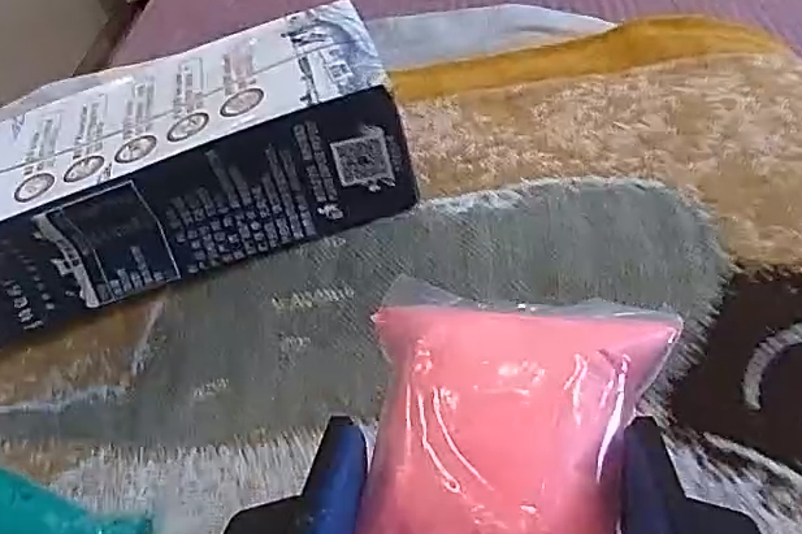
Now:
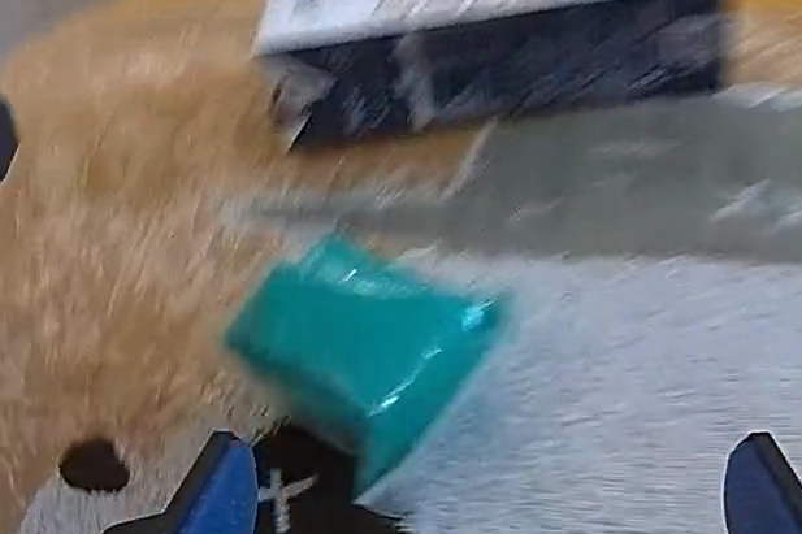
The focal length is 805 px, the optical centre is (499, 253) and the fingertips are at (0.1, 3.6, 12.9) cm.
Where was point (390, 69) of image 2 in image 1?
[47, 248]
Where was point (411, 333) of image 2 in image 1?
out of view
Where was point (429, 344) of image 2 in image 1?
out of view
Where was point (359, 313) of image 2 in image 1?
out of view
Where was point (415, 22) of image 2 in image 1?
[55, 194]
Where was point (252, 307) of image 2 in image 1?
out of view
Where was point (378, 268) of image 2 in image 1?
[32, 493]
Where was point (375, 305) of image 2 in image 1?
out of view
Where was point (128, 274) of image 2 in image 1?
out of view
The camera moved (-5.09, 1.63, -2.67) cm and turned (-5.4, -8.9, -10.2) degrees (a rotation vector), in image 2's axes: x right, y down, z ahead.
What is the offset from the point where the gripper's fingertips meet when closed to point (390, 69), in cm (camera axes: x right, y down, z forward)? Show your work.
Match in image 1: (47, 248)
Lens distortion: too large to triangulate
Depth ≈ 21.2 cm
Right of the camera ≈ -3.0 cm
Down from the camera ≈ -5.0 cm
Offset = (right, down, depth) - fingertips = (-3.0, -5.0, 21.2) - (0.1, 3.6, 12.9) = (-3.1, -8.6, 8.3) cm
If I closed now, would that point be between the fingertips? no
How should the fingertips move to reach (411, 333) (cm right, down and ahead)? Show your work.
Match in image 1: out of view, so can't triangulate
Depth ≈ 16.4 cm
Right of the camera = (x - centre x) * depth / focal length = (411 - 499) * 16.4 / 805 = -1.8 cm
Down from the camera = (y - centre y) * depth / focal length = (333 - 253) * 16.4 / 805 = 1.6 cm
Offset = (right, down, depth) - fingertips = (-1.8, 1.6, 16.4) - (0.1, 3.6, 12.9) = (-1.9, -2.0, 3.5) cm
If I closed now, would that point be between the fingertips? no
